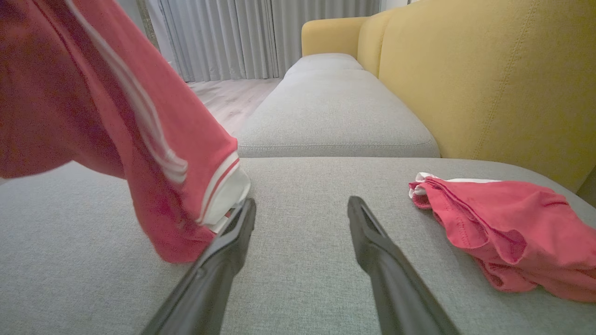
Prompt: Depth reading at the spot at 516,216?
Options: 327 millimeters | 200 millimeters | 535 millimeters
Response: 200 millimeters

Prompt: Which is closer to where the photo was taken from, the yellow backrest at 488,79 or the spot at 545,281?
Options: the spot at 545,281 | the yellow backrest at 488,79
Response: the spot at 545,281

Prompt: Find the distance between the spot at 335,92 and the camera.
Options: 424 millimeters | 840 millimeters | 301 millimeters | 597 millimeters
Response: 840 millimeters

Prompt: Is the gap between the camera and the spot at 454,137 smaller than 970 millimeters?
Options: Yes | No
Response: Yes

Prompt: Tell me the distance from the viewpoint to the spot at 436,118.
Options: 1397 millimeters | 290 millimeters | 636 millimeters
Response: 636 millimeters

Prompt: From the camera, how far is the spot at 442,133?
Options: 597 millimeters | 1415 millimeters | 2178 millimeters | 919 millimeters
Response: 597 millimeters

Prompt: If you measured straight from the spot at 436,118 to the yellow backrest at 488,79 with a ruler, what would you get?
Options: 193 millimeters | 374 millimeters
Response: 193 millimeters

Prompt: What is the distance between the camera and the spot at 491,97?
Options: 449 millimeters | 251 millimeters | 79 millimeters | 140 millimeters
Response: 449 millimeters

